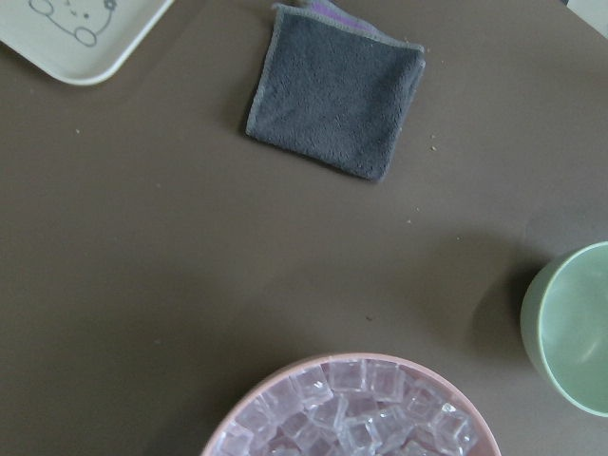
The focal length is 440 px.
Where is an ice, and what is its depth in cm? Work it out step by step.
Position in the image: (311, 384)
Edge pixels: (298, 393), (326, 380)
Size in the image = √((326 - 298)² + (393 - 380)²) = 31 px
True size ≈ 1.9 cm
Distance from the camera = focal length · true size / size in the image = 440 · 1.9 / 31 = 27.0 cm
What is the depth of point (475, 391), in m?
0.376
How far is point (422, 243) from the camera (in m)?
0.377
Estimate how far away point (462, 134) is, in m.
0.387
